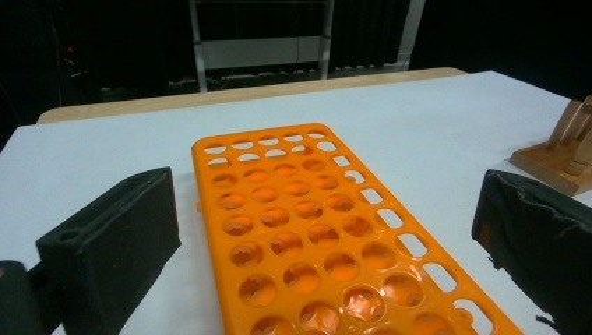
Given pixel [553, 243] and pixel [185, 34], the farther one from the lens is pixel [185, 34].
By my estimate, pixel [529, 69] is 1.020 m from the camera.
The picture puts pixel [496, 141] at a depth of 0.383 m.
